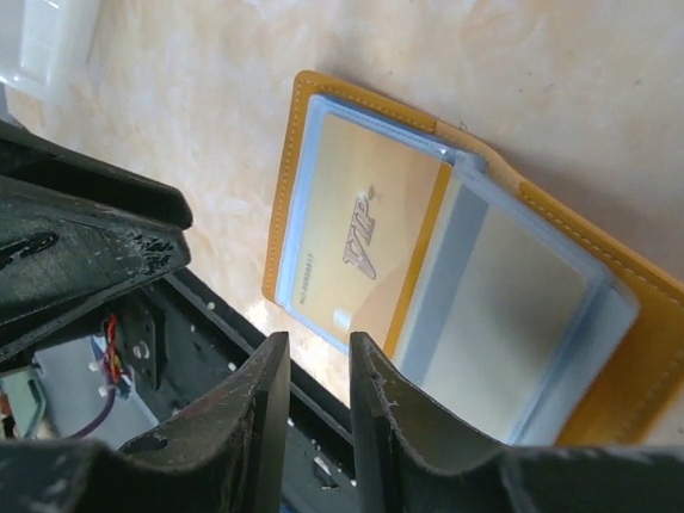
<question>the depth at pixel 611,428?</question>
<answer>approx. 0.137 metres</answer>
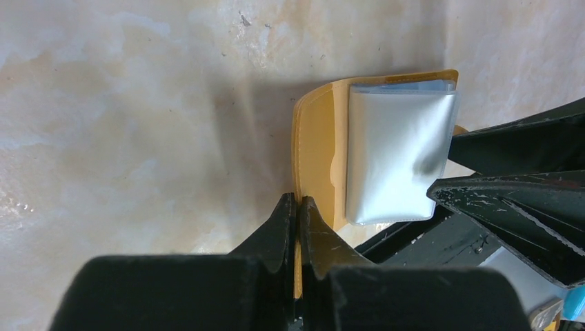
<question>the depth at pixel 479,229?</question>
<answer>approx. 0.336 metres</answer>
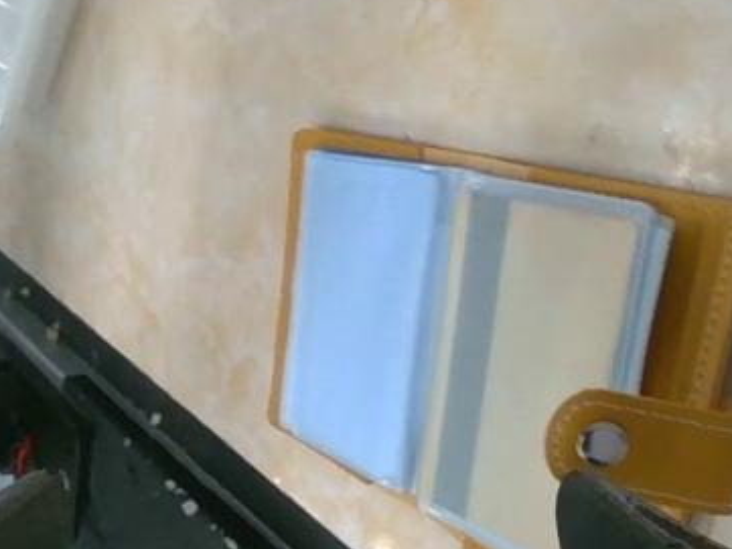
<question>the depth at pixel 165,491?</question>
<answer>approx. 0.385 metres</answer>
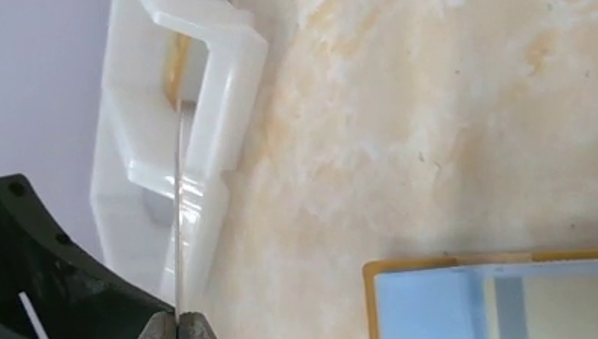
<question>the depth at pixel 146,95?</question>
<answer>approx. 0.566 metres</answer>
